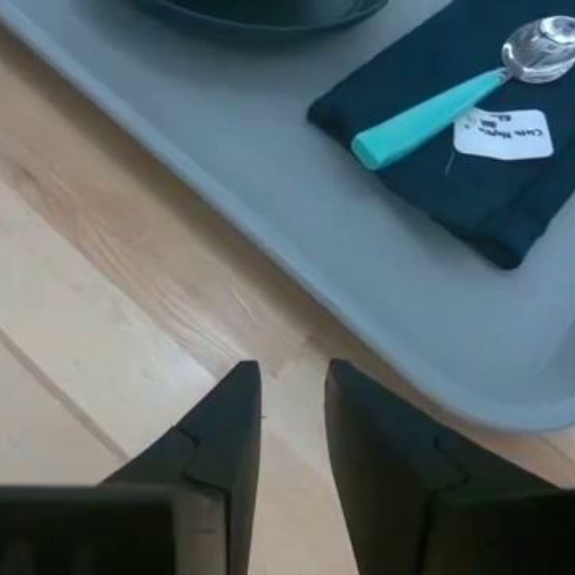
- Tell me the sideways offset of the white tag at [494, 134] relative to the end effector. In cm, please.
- Maybe 12cm to the right.
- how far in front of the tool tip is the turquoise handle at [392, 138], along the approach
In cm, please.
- 16cm in the pointing direction.
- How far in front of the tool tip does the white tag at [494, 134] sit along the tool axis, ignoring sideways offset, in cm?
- 19cm more.
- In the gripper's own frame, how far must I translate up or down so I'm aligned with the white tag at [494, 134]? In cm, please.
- The up/down offset of the white tag at [494, 134] from the tool axis, in the gripper's frame, is 4cm up.
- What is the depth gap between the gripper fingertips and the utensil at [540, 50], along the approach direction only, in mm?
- About 237mm, forward only.
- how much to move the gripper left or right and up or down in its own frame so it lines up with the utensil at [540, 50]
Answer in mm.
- The in-plane displacement from the gripper axis to the utensil at [540, 50] amounts to 163mm to the right and 81mm up.
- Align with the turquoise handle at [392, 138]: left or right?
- Right, no doubt.
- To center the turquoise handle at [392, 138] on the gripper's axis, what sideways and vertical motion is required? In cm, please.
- The gripper should go 6cm to the right and 4cm up.
